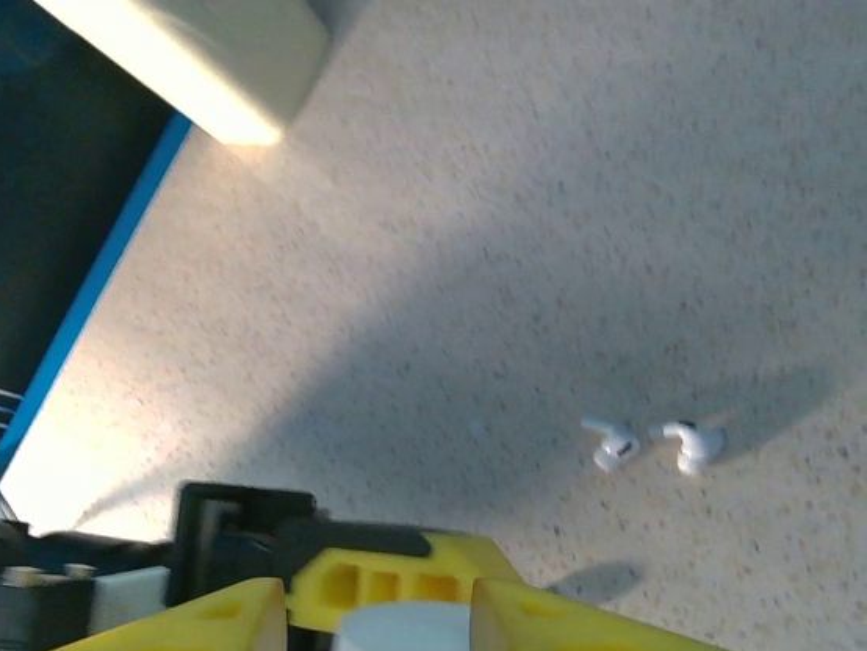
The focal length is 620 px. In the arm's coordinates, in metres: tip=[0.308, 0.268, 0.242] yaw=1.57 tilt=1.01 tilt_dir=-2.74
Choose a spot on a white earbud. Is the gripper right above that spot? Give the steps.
White earbud: at (701, 446)
Where the gripper would land: (440, 616)
Gap right in the picture ≈ 0.037 m
Gap up in the picture ≈ 0.077 m
Picture right, in the arm's axes = (cos(yaw), sin(yaw)) = (cos(1.57), sin(1.57)) = (0.001, 1.000)
Picture up, in the arm's axes = (-sin(yaw), cos(yaw)) = (-1.000, 0.001)
Move = gap right · picture right + gap up · picture up = 0.037 · (0.001, 1.000) + 0.077 · (-1.000, 0.001) = (-0.077, 0.037) m
Goal = tip + move = (0.308, 0.268) + (-0.077, 0.037) = (0.231, 0.305) m
Distance to move = √((-0.077)² + 0.037²) = 0.085 m
Lined up (within 0.02 m)? 0.085 ≥ 0.02, so no
